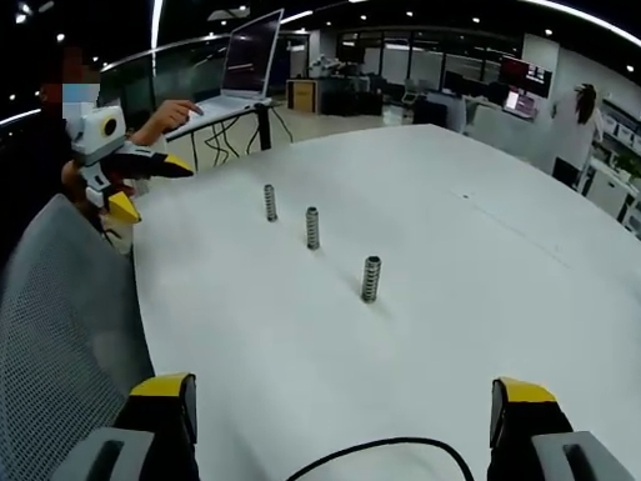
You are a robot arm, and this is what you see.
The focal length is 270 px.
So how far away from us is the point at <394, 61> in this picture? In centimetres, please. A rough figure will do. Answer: It's about 481 cm away.
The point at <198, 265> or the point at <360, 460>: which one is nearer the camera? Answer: The point at <360, 460> is in front.
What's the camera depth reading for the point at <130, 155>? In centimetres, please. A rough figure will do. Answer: Maybe 29 cm.
